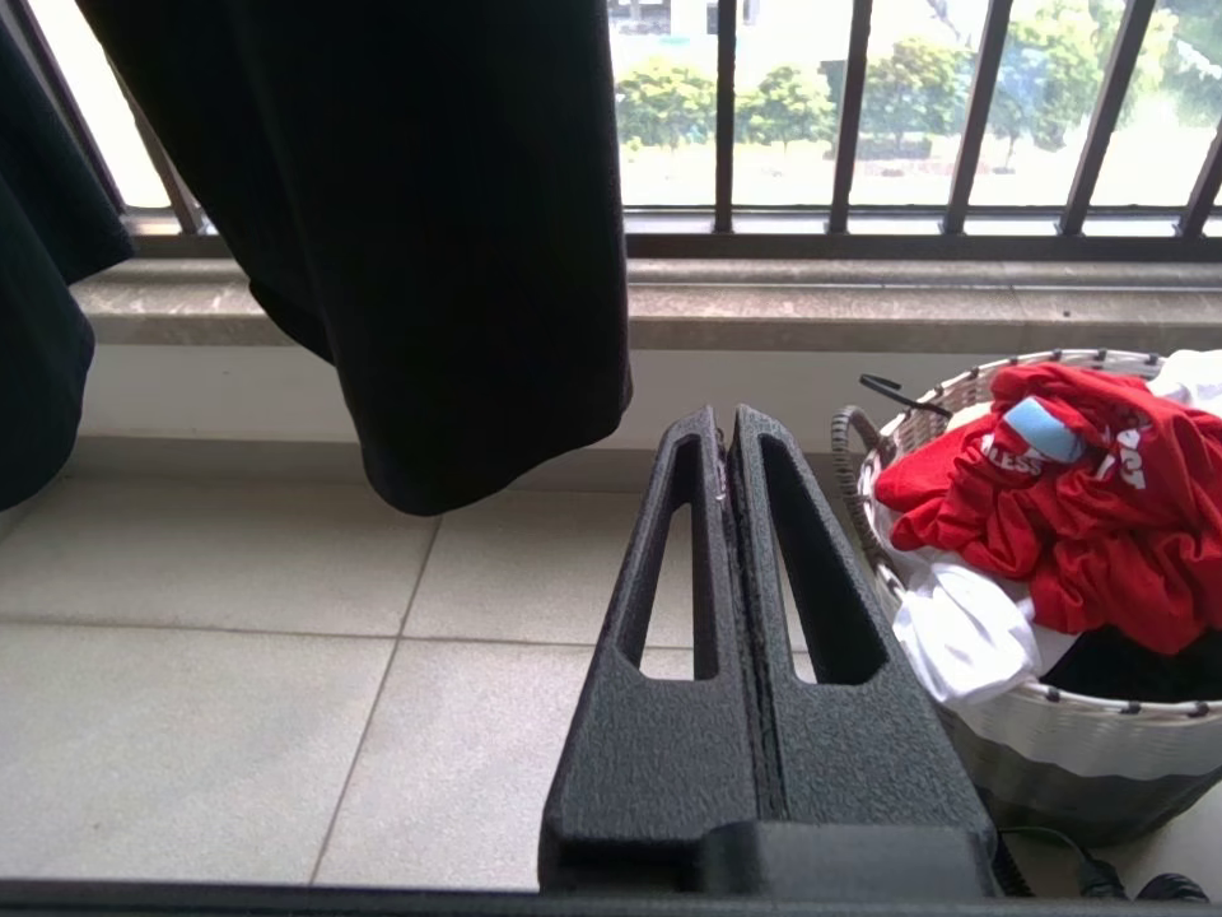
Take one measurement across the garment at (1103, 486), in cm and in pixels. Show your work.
Real size ~ 15.4 cm
Edges: (1037, 622), (1149, 392)
Size in the image = sqrt((1149 - 1037)**2 + (622 - 392)**2) = 256 px
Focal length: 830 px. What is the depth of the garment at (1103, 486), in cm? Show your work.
Distance from the camera = focal length * real size / size in the image = 830 * 15.4 / 256 = 49.9 cm
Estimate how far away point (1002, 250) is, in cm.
90.0
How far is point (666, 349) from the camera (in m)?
0.923
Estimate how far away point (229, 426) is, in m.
1.067
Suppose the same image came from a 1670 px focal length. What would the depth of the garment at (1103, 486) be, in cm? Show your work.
Distance from the camera = focal length * real size / size in the image = 1670 * 15.4 / 256 = 100.5 cm
